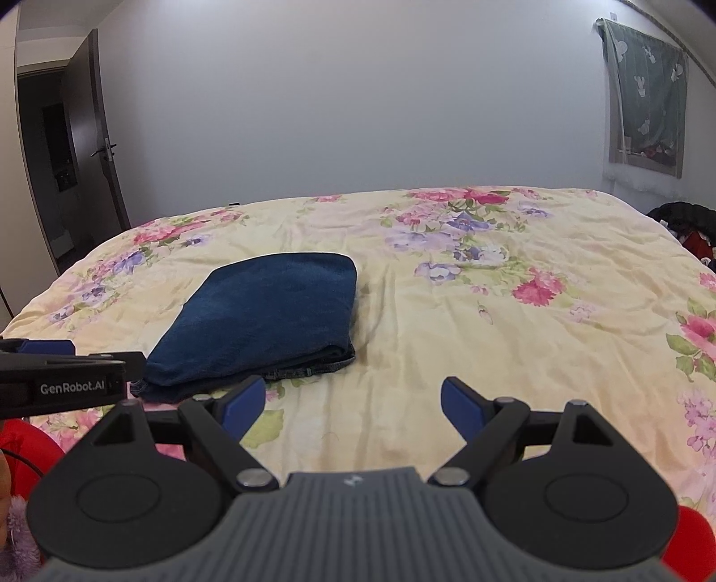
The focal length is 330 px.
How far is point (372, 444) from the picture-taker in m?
0.289

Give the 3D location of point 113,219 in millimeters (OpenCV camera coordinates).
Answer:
(-1837, -625, 2015)

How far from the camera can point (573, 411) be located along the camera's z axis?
0.077 metres

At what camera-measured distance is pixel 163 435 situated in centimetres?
7.9

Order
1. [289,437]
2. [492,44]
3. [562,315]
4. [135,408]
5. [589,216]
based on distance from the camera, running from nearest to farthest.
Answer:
[135,408] < [289,437] < [562,315] < [589,216] < [492,44]

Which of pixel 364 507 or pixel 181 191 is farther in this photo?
pixel 181 191

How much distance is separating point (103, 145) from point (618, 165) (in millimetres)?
3572

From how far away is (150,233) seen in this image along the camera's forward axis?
93.1cm

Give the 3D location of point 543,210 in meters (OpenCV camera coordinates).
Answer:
(0.465, -0.224, 0.717)

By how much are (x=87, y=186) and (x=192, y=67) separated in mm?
1287

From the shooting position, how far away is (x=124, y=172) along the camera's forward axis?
2.156 m

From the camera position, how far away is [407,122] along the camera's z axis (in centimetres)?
179.8

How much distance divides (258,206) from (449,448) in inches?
36.21

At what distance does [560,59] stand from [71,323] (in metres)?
2.560

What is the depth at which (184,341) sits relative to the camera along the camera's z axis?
1.318 feet

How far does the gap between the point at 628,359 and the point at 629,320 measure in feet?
0.335

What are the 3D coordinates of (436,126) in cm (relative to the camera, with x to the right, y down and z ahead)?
(48.0, -104.9, 178.0)

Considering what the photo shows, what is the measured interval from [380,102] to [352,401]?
75.52 inches

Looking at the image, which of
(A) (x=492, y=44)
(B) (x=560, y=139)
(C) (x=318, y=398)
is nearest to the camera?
(C) (x=318, y=398)

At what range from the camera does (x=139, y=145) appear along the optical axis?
203.5cm

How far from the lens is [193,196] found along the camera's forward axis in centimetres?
224.9

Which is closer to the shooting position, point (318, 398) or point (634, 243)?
point (318, 398)

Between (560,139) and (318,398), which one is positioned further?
(560,139)
